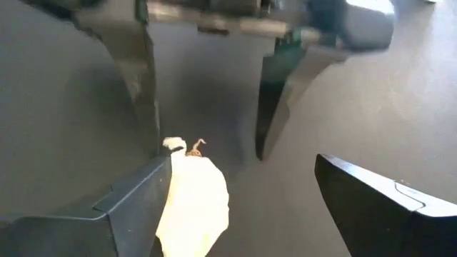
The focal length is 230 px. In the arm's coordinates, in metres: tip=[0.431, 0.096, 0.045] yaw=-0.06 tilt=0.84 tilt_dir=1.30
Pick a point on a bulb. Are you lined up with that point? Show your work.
Bulb: pixel (193, 203)
Where the gripper would land if lowered vertically: (225, 190)
Error right in the picture ≈ -0.023 m
Error up in the picture ≈ -0.013 m
Picture right, in the arm's axes = (cos(yaw), sin(yaw)) = (cos(-0.06), sin(-0.06)) = (0.998, -0.060)
Picture up, in the arm's axes = (-sin(yaw), cos(yaw)) = (0.060, 0.998)
Move = error right * picture right + error up * picture up = -0.023 * (0.998, -0.060) + (-0.013) * (0.060, 0.998) = (-0.024, -0.012) m
Target = tip + move = (0.431, 0.096) + (-0.024, -0.012) = (0.407, 0.084) m
Length of the move = sqrt((-0.024)^2 + (-0.012)^2) = 0.027 m
Lined up (within 0.02 m)? 0.027 >= 0.02, so no
